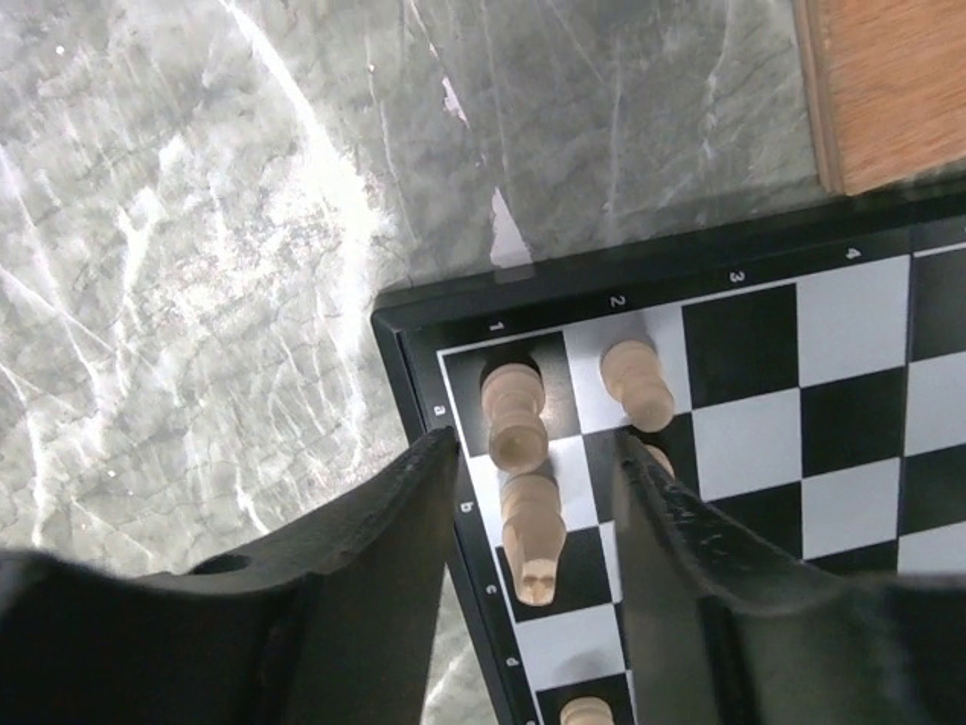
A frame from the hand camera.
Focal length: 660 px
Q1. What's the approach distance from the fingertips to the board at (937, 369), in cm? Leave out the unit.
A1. 4.0

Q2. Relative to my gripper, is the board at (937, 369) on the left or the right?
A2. right

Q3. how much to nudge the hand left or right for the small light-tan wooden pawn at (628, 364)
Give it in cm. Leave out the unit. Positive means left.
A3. -2.3

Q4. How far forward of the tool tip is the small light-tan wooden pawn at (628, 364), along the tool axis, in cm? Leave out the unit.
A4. 2.5

